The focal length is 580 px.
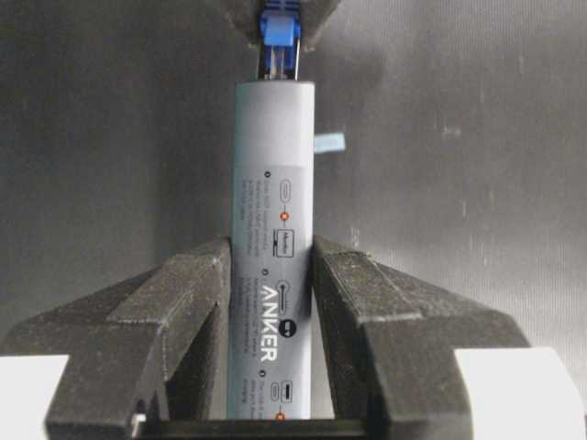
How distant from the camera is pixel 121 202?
0.227m

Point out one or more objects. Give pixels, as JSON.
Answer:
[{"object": "LAN cable", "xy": [279, 32]}, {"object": "hub", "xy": [273, 228]}]

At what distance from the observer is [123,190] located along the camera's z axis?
227 millimetres

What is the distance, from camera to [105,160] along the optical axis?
0.228 m

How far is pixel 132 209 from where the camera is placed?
22.6 centimetres

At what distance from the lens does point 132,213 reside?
0.226 metres

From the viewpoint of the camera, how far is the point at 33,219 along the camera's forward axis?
0.748ft

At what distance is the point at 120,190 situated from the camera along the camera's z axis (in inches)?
8.95
